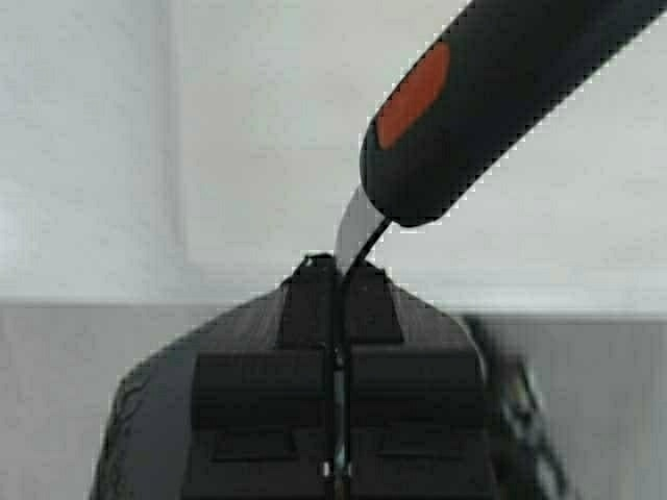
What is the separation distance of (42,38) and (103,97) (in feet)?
0.123

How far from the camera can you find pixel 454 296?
1.289ft

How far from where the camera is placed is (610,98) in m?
0.339

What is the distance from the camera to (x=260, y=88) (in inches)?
14.41

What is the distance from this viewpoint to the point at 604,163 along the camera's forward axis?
35.2 cm

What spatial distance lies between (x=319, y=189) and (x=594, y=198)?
0.151 metres

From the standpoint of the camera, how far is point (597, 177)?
1.165 feet

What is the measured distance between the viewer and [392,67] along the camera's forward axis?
0.352m

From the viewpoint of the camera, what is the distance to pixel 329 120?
0.368m

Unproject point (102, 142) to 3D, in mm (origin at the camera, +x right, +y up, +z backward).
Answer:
(-130, 47, -334)

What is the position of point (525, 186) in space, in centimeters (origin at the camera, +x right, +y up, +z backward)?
(8.8, 2.7, -36.1)

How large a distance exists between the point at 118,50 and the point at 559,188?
23.5 centimetres

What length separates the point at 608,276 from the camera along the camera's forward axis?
376 millimetres

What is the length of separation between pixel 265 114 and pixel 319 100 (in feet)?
0.104

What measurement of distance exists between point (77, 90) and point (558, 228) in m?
0.258

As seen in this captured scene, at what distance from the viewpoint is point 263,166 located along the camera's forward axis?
1.255 ft

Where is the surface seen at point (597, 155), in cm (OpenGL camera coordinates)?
(12.3, 4.3, -35.1)

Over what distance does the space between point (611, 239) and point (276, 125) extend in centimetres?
19.5
